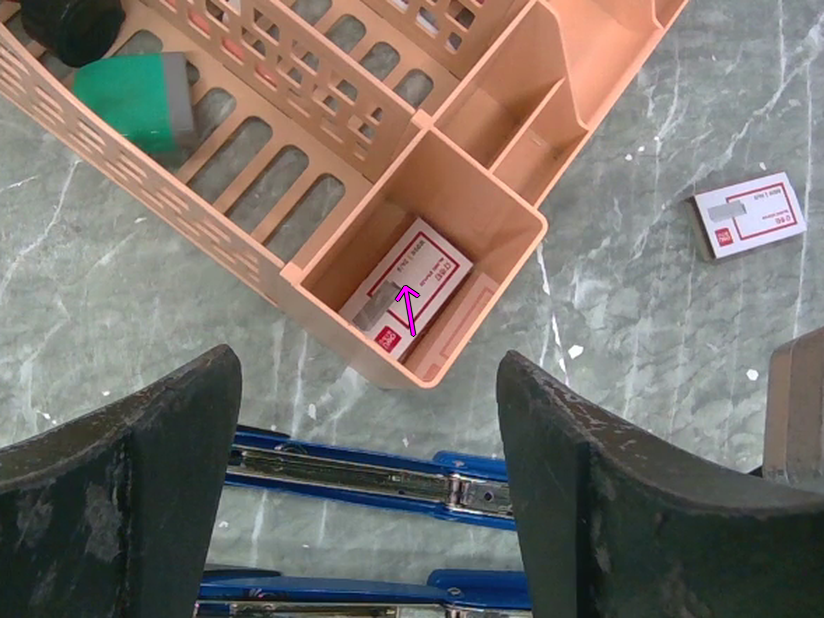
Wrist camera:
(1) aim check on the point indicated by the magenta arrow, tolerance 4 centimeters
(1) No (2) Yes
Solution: (1) No
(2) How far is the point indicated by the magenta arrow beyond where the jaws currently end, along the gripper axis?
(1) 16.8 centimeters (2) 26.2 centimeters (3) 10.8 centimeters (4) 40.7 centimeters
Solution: (3) 10.8 centimeters
